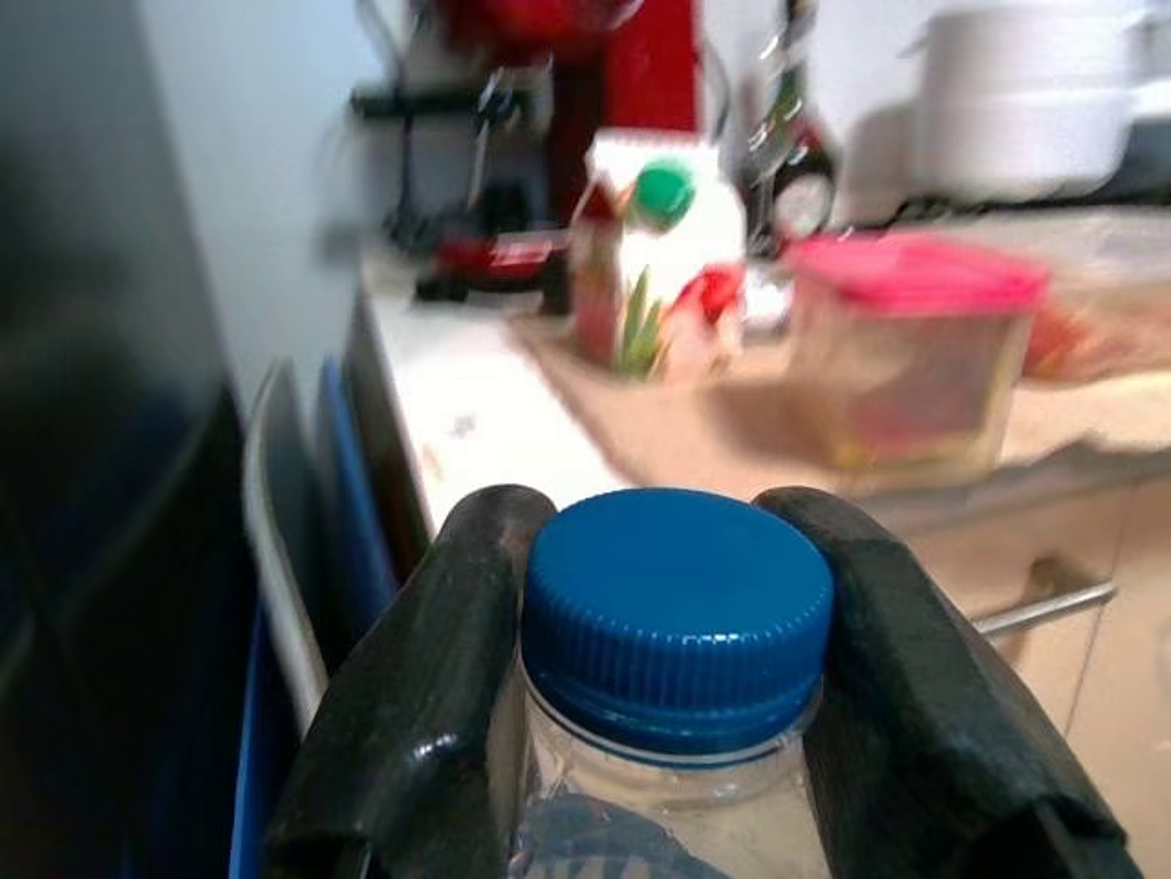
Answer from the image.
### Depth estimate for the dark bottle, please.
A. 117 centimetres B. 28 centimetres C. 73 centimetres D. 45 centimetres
C

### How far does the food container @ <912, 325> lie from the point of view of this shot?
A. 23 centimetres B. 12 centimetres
A

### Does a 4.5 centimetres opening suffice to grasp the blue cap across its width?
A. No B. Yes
B

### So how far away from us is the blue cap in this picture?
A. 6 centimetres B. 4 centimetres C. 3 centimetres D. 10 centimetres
A

